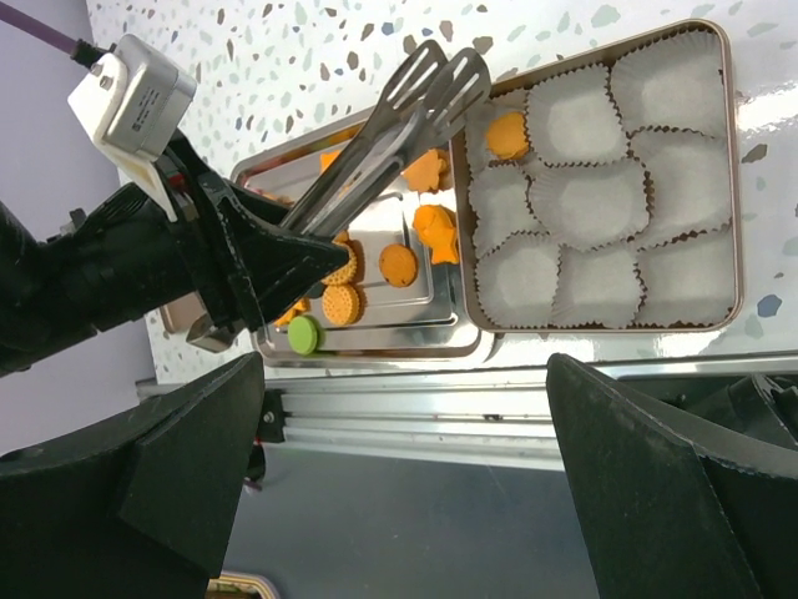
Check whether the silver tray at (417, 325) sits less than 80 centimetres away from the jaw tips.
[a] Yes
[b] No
a

